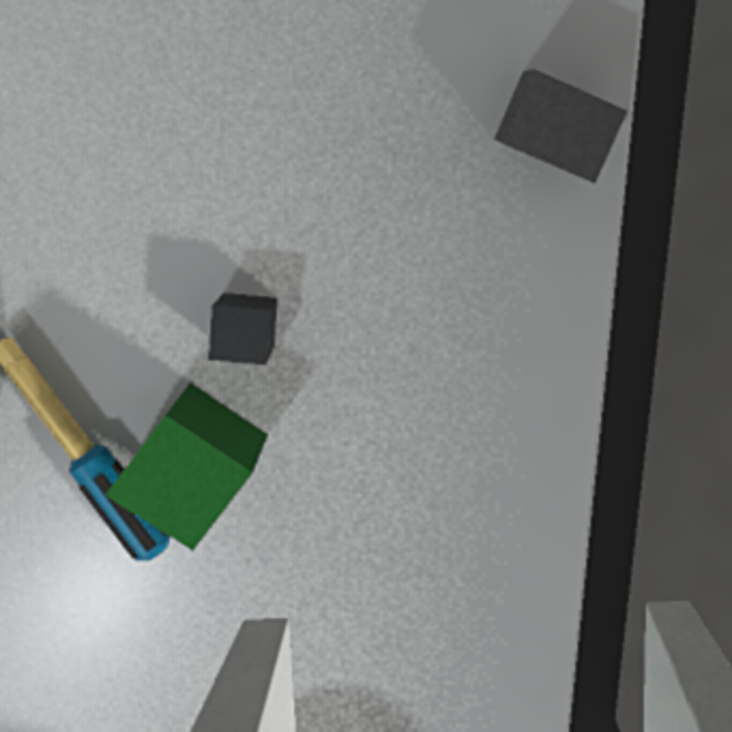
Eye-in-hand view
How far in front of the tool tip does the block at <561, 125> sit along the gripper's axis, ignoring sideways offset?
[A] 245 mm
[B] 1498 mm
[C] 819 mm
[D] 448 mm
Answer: A
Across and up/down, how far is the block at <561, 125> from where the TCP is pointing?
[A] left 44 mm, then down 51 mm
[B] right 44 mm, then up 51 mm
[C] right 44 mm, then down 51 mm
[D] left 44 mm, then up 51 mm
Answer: B
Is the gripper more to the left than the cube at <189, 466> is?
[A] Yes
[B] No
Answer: B
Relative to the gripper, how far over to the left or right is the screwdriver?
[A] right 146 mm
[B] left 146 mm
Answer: B
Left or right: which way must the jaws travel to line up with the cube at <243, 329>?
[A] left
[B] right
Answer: A
